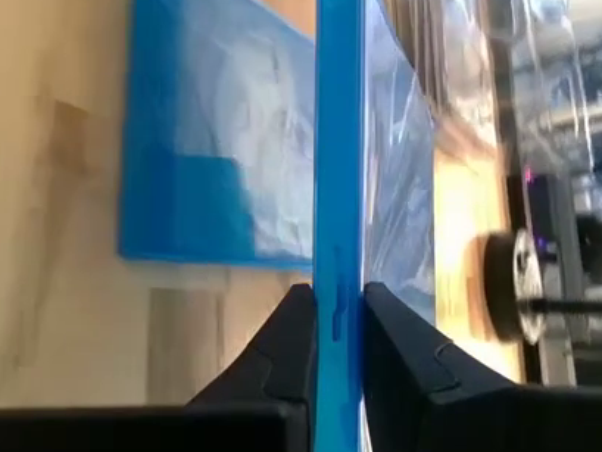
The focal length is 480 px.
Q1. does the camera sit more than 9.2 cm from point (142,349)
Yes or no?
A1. yes

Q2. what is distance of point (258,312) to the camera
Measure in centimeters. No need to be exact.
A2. I'd say 23 cm.

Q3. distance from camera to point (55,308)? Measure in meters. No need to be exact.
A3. Close to 0.15 m.

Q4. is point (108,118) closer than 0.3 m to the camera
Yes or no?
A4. yes

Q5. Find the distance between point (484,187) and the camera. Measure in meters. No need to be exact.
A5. It's about 0.57 m away.

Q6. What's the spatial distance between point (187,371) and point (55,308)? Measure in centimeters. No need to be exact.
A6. Best guess: 6 cm.

